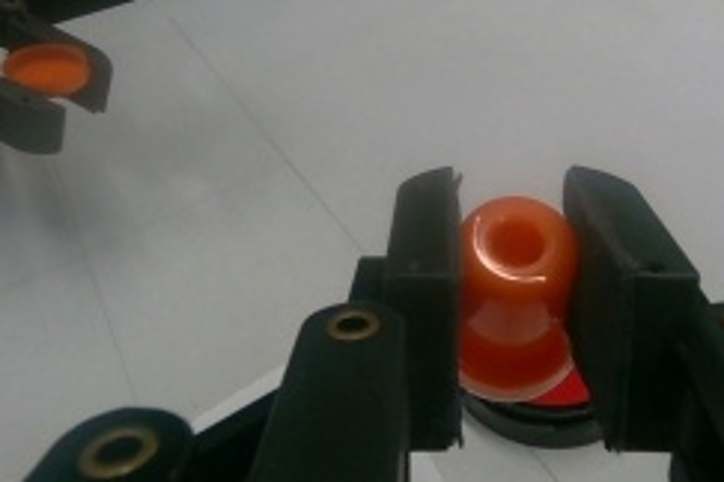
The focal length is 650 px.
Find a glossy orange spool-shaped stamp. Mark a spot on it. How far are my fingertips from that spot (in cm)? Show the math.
Where the fingertips would meet: pixel (505, 236), depth ≈ 11.2 cm
Glossy orange spool-shaped stamp: pixel (519, 248), depth ≈ 9.6 cm
Forward = object depth - fingertip depth = 9.6 - 11.2 = -1.6 cm
Right of the fingertips ≈ 0.1 cm
Down from the fingertips ≈ 0.1 cm
Distance = √(forward² + right² + down²) = √((-1.6)² + 0.1² + 0.1²) = 1.6 cm
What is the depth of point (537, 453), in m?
0.183
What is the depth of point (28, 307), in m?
0.245
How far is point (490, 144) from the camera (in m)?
0.294
